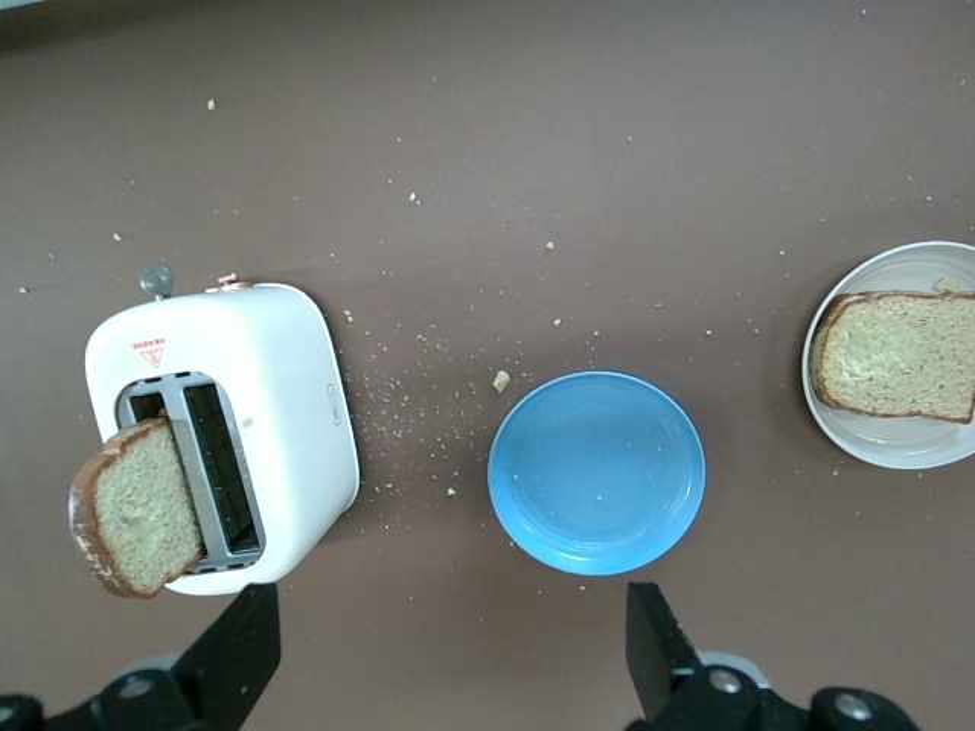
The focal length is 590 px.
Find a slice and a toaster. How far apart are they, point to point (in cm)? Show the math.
Slice: at (130, 503), depth ≈ 38.2 cm
Toaster: at (235, 358), depth ≈ 40.4 cm
Offset across the image ≈ 11.2 cm
Depth offset = 40.4 − 38.2 = 2.2 cm
Distance = √(offset across the image² + depth offset²) = √(11.2² + 2.2²) = 11.4 cm
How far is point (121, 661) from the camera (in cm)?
65.0
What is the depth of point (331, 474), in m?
0.500
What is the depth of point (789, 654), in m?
0.584
